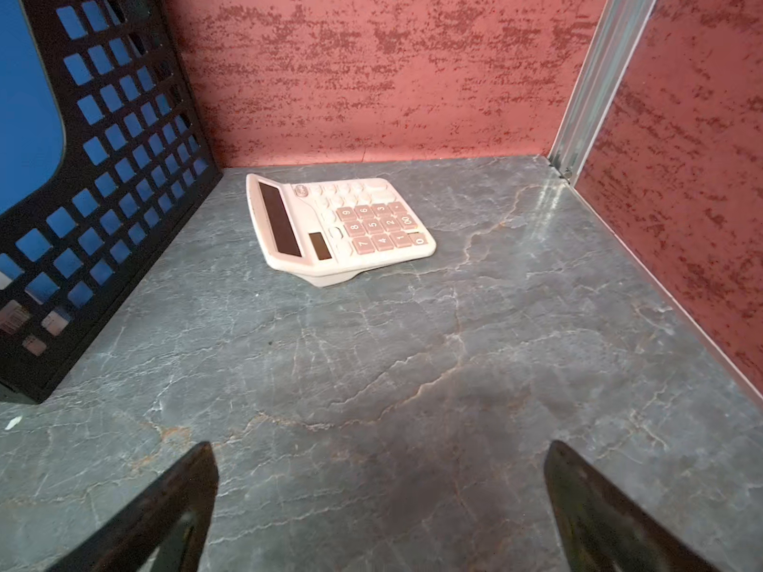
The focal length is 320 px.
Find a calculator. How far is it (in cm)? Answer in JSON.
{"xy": [335, 229], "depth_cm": 27.2}
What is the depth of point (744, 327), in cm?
26.8
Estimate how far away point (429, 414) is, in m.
0.195
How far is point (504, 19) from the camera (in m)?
0.342
